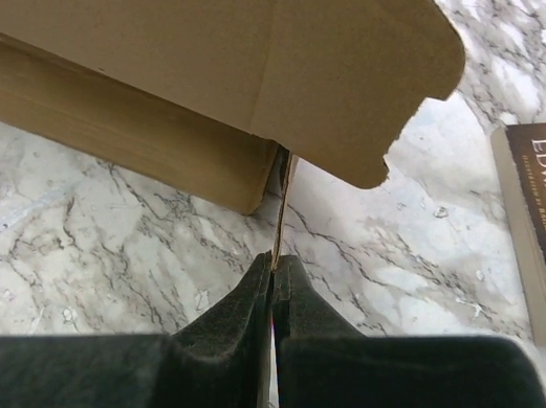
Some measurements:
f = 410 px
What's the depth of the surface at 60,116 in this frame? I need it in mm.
Approximately 237mm
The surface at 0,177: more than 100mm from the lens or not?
Yes
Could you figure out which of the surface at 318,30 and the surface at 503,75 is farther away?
The surface at 503,75
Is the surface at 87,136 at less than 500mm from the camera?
Yes
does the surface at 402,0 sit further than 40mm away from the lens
Yes
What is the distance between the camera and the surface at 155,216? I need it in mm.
Approximately 232mm
